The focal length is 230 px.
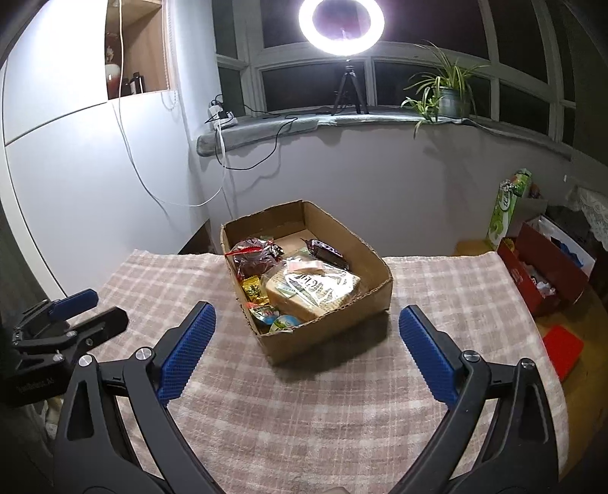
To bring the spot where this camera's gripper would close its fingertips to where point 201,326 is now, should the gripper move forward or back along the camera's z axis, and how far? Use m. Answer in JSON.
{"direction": "back", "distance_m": 0.036}

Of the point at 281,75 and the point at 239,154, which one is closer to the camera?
the point at 239,154

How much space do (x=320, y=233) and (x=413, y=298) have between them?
19.6 cm

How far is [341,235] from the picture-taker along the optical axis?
353 mm

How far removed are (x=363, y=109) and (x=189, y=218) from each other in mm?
678

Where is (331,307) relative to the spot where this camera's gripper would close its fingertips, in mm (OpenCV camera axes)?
(28, 39, 122)

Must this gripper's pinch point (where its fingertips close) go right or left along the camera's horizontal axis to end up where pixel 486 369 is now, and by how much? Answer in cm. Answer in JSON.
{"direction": "right", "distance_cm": 6.1}

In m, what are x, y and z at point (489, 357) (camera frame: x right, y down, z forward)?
(0.218, 0.139, 0.187)

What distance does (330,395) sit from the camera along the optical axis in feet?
0.653

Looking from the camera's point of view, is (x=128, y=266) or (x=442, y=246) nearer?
(x=128, y=266)

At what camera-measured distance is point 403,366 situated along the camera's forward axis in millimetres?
212

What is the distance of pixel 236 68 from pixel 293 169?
0.880 metres

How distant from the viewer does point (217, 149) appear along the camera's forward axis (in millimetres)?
701

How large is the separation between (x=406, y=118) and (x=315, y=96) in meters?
0.883

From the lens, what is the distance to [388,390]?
0.631 feet

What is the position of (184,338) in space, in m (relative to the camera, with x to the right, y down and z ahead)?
(-0.048, 0.039, 0.078)

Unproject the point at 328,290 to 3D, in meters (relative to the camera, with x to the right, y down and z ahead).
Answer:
(0.026, 0.060, 0.272)

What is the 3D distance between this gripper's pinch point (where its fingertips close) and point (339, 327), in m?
0.126

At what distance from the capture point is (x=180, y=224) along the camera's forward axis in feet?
2.299

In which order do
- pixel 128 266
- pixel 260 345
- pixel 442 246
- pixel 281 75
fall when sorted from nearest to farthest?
pixel 260 345
pixel 128 266
pixel 442 246
pixel 281 75

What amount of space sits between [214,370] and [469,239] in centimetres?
92.8

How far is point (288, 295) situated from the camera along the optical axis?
0.897 ft

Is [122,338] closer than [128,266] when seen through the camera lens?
Yes

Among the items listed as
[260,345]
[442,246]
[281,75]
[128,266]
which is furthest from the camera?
[281,75]

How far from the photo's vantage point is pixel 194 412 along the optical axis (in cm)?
18.1

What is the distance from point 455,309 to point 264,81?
1.520m

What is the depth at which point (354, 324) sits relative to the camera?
24.8 cm
